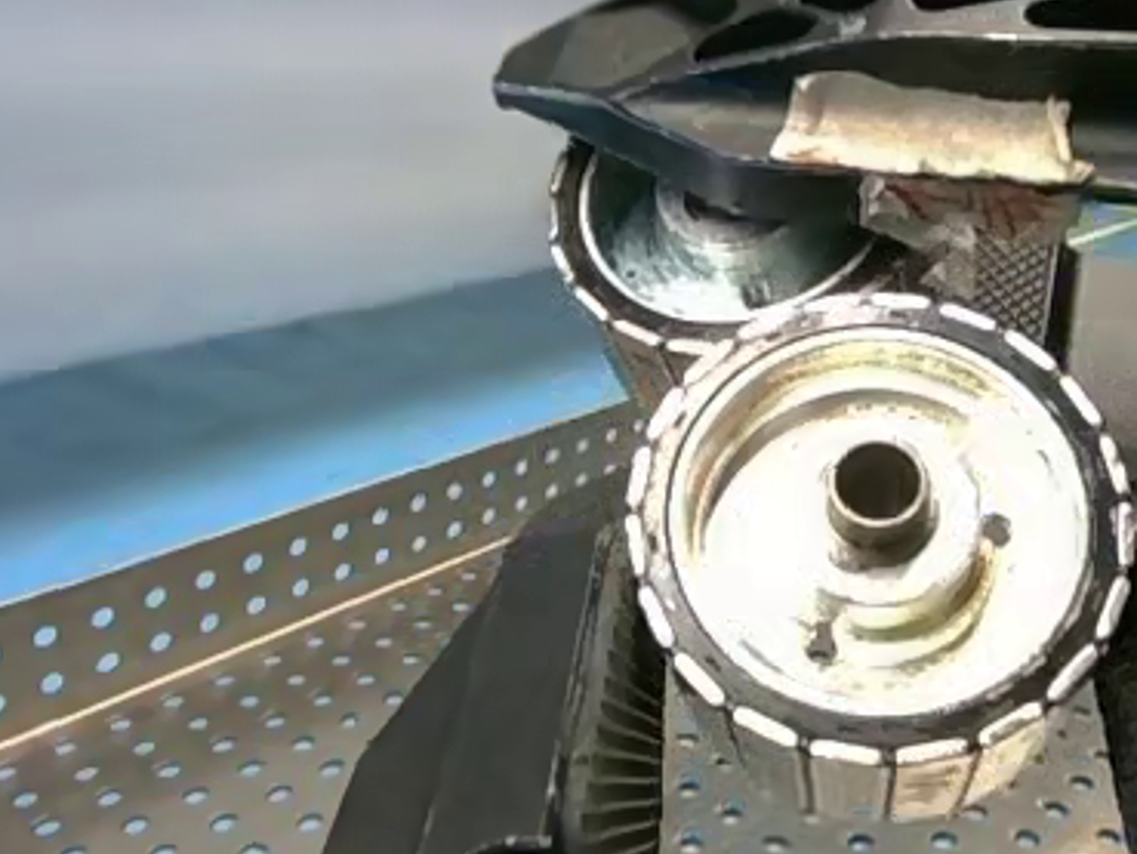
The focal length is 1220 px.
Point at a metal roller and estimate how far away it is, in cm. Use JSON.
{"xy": [882, 504], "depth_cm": 8.6}
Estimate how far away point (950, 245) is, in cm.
9.8
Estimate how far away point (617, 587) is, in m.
0.081
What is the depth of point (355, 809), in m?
0.066
